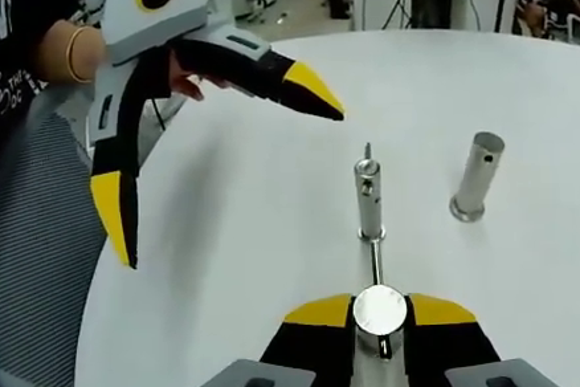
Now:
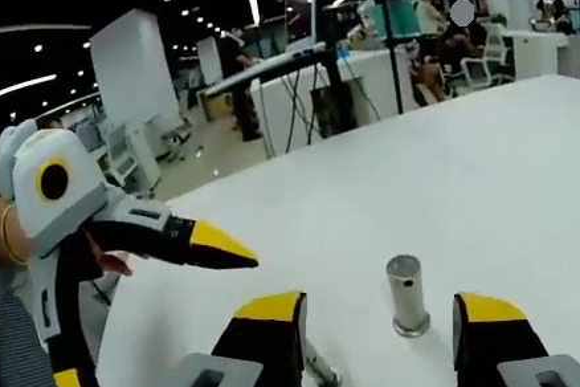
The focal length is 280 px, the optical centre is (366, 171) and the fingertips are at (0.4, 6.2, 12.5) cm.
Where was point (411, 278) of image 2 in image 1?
[493, 155]
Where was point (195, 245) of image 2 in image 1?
[287, 82]
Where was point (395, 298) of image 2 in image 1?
[466, 173]
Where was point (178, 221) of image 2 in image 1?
[276, 57]
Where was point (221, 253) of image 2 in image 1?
[311, 97]
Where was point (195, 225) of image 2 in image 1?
[293, 64]
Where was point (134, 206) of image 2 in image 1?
[233, 33]
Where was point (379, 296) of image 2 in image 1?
[443, 175]
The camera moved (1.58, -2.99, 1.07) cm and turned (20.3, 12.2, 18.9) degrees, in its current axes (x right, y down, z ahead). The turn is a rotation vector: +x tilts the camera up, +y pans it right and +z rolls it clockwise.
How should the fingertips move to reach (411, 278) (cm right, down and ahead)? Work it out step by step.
Match in image 1: (493, 155)
Lens distortion: too large to triangulate
Depth ≈ 14.2 cm
Right of the camera ≈ 2.4 cm
Down from the camera ≈ 5.8 cm
Offset = (right, down, depth) - fingertips = (2.4, 5.8, 14.2) - (0.4, 6.2, 12.5) = (2.0, -0.4, 1.7) cm
Between the fingers? no
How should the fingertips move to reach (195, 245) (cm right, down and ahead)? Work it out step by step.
Match in image 1: (287, 82)
Lens distortion: too large to triangulate
Depth ≈ 14.0 cm
Right of the camera ≈ -10.2 cm
Down from the camera ≈ 4.5 cm
Offset = (right, down, depth) - fingertips = (-10.2, 4.5, 14.0) - (0.4, 6.2, 12.5) = (-10.6, -1.7, 1.5) cm
Between the fingers? no
